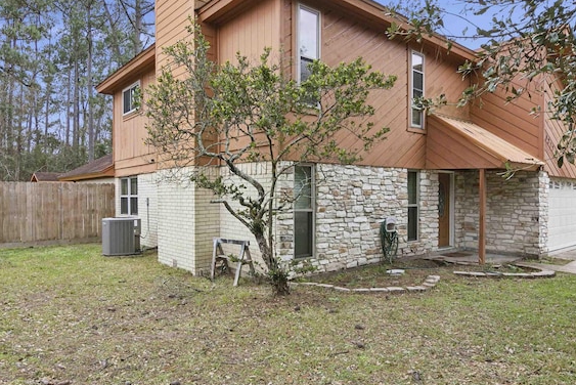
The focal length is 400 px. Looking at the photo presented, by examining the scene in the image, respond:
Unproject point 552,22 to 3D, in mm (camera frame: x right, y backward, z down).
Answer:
(1744, -2659, -1123)

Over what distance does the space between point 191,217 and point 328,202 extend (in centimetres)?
253

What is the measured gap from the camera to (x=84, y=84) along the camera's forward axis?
21521 millimetres

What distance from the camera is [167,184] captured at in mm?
8224

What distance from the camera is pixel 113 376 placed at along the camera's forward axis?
3268 millimetres

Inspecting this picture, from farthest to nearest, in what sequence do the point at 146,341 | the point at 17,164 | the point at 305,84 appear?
the point at 17,164
the point at 305,84
the point at 146,341

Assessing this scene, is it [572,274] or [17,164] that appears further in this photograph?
[17,164]

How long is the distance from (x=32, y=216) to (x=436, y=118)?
35.7ft

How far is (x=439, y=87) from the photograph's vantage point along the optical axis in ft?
31.0

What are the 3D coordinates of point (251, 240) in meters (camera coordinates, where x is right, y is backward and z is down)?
(-0.64, -6.78, 0.82)

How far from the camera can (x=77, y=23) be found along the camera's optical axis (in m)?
19.4

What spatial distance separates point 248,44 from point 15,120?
20155mm

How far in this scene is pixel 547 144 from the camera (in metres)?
8.94

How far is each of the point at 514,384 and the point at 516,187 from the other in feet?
23.3

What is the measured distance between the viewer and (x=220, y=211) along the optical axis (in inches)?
295

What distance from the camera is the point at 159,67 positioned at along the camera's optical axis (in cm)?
829

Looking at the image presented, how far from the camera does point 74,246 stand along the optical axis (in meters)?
11.0

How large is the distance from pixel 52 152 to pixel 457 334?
26145 millimetres

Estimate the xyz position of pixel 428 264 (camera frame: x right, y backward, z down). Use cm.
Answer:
(286, -817, 148)

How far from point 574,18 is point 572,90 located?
476mm

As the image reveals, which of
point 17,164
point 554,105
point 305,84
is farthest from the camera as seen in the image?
point 17,164

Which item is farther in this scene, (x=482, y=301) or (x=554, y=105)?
(x=482, y=301)
